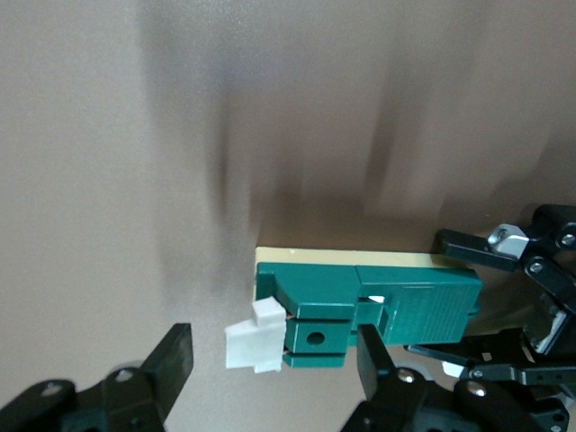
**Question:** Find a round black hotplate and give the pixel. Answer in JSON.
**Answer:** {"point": null}

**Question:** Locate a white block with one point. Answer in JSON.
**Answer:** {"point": [249, 344]}

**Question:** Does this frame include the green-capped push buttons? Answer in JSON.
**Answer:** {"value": false}

